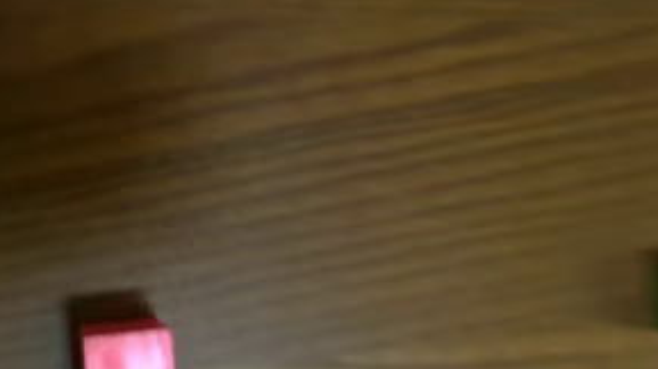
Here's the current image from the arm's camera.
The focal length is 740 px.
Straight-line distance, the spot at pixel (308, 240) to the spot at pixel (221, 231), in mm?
I'd say 33 mm.
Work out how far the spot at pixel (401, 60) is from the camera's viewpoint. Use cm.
Its depth is about 30 cm.
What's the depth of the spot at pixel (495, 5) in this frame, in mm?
About 316 mm from the camera.
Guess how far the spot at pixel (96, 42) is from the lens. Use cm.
25 cm from the camera.
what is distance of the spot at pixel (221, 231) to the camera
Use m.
About 0.26 m.
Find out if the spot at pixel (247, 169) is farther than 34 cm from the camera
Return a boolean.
False
